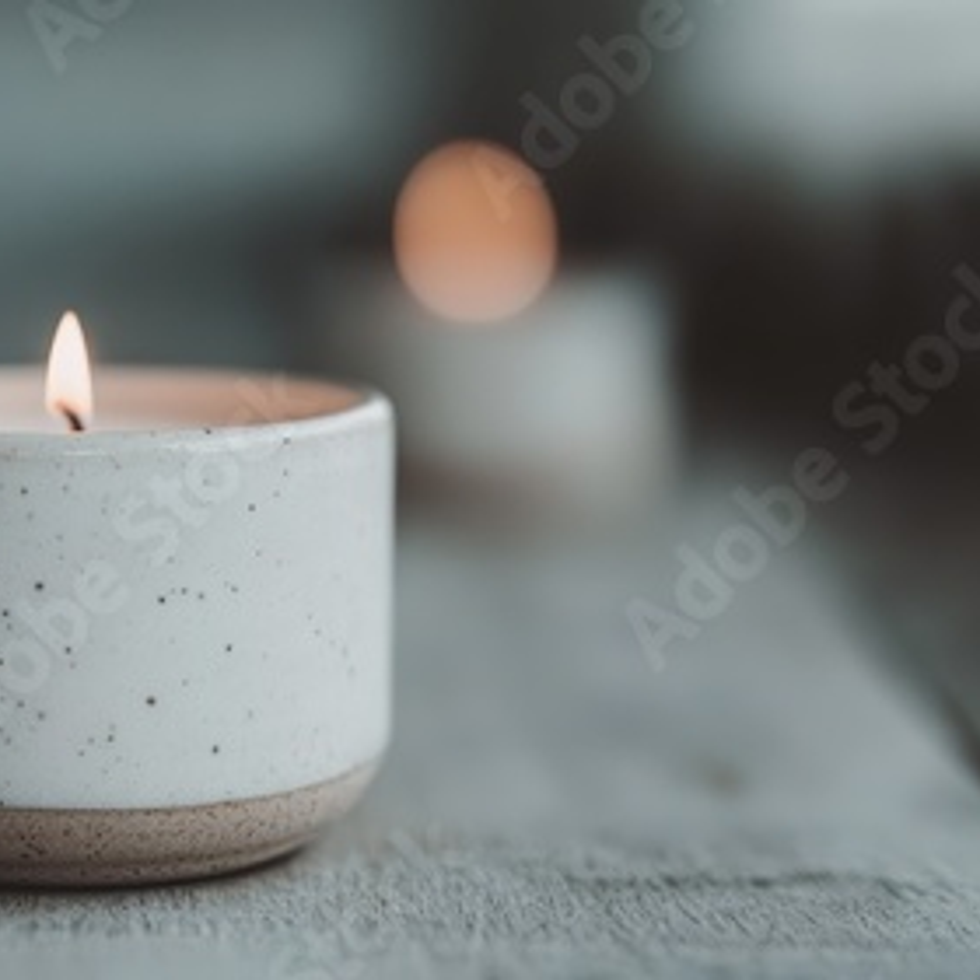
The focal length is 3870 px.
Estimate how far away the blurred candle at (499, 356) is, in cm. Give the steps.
Edges: (501, 145), (504, 524)
Actual size ≈ 7.5 cm
Apparent size = sqrt((504 - 501)^2 + (524 - 145)^2) = 379 px
Distance = focal length * actual size / apparent size = 3870 * 7.5 / 379 = 76.6 cm
